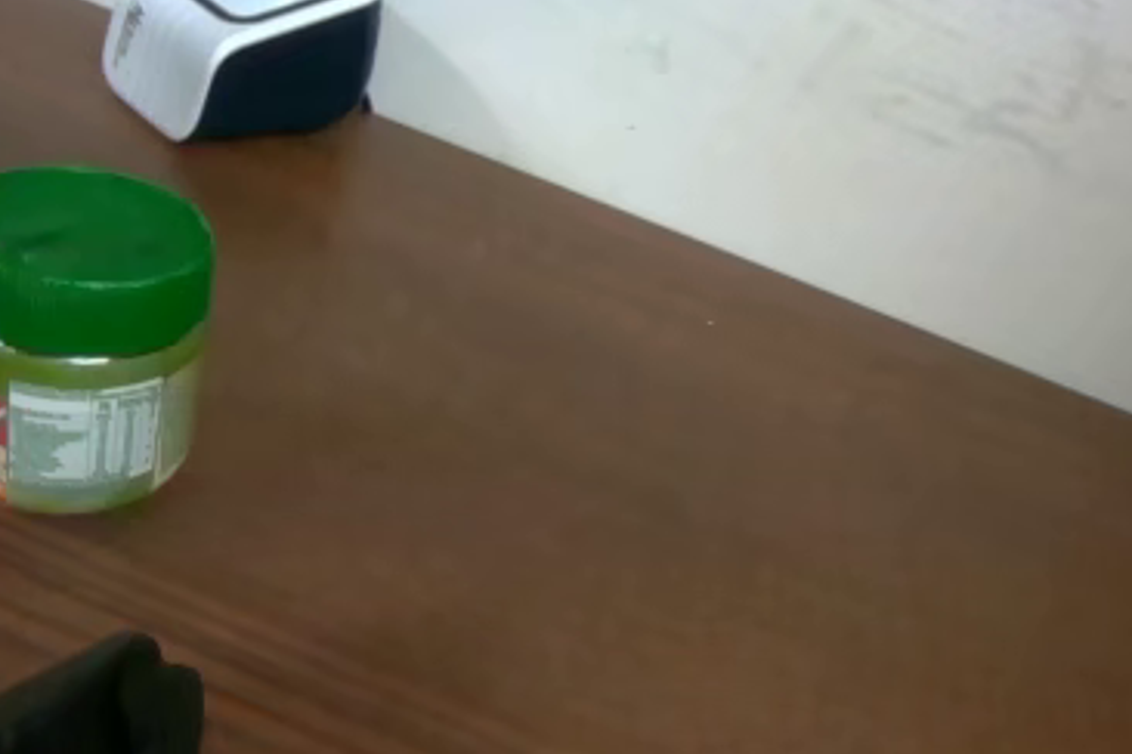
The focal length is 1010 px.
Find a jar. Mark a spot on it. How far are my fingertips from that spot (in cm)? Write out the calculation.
Where the fingertips would meet: pixel (663, 699), depth: about 9.5 cm
Jar: pixel (78, 245), depth: about 26.7 cm
Forward = object depth - fingertip depth = 26.7 - 9.5 = 17.2 cm
Right of the fingertips: about -15.7 cm
Down from the fingertips: about -5.8 cm
Distance = sqrt(forward^2 + right^2 + down^2) = sqrt(17.2^2 + (-15.7)^2 + (-5.8)^2) = 24.0 cm
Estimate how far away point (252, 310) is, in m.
0.414
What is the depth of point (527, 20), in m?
0.595
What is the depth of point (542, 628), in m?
0.323
